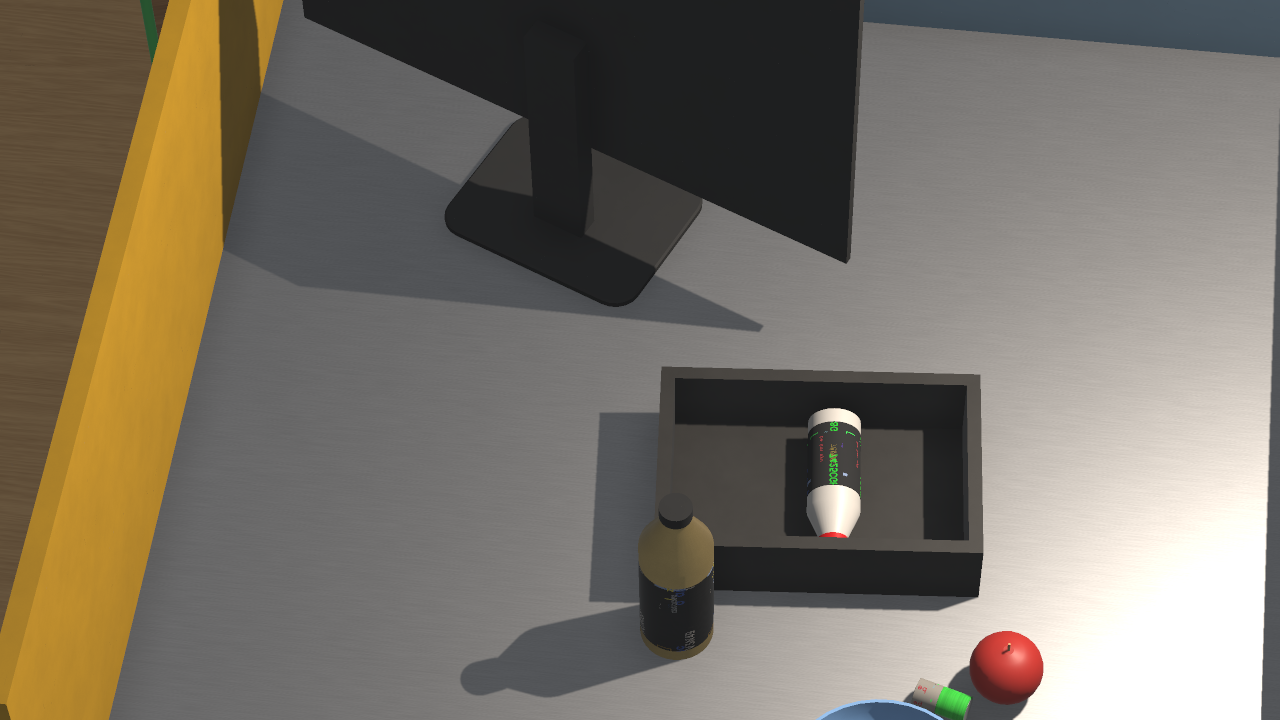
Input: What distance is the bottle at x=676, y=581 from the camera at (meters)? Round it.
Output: about 3.3 meters
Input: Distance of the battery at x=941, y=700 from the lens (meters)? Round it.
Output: about 3.3 meters
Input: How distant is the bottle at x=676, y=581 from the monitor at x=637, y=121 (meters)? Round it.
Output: about 0.5 meters
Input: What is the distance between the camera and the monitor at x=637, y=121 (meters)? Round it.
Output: about 3.5 meters
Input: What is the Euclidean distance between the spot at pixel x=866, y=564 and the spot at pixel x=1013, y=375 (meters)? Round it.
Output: about 0.3 meters
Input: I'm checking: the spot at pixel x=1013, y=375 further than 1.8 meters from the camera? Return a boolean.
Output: true
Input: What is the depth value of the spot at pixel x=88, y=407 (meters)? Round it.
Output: about 3.2 meters
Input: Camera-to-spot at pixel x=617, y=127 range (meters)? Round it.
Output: about 3.5 meters
